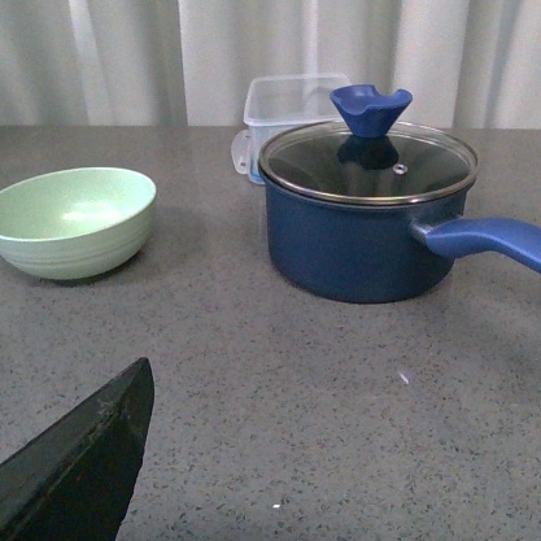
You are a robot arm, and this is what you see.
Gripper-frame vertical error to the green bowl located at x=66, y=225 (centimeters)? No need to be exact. down by 14cm
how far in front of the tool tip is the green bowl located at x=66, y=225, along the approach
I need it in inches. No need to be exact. 14in
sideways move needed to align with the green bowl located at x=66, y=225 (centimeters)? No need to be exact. left by 23cm
